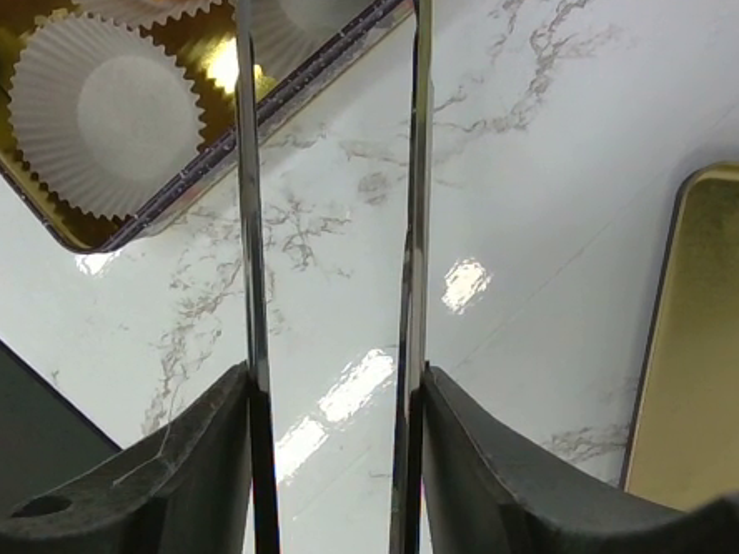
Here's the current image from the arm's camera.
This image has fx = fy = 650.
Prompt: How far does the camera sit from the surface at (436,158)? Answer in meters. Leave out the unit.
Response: 0.266

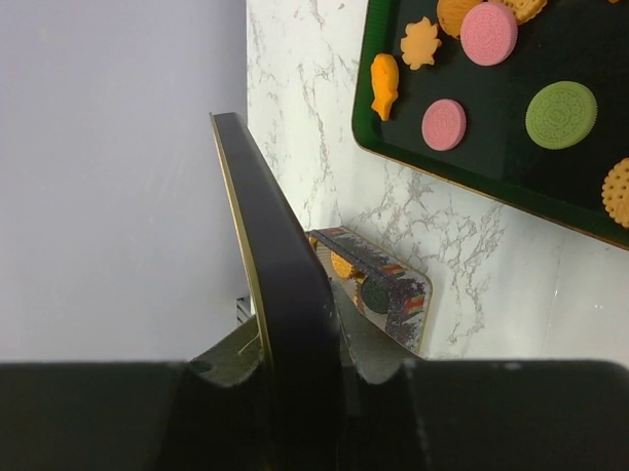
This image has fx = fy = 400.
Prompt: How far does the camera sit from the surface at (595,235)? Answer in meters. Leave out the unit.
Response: 0.248

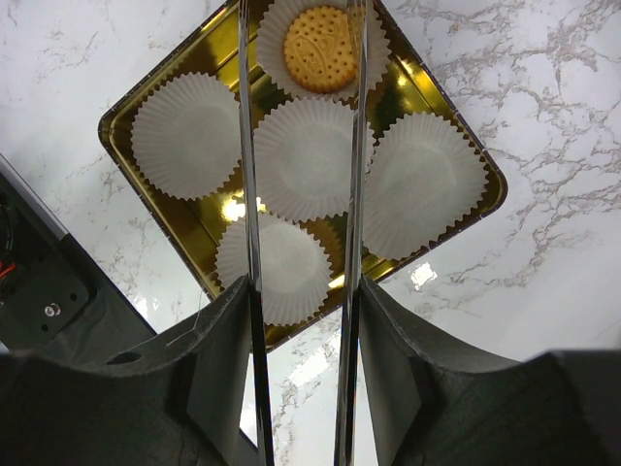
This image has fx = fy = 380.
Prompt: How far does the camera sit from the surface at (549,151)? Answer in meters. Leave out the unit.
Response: 0.227

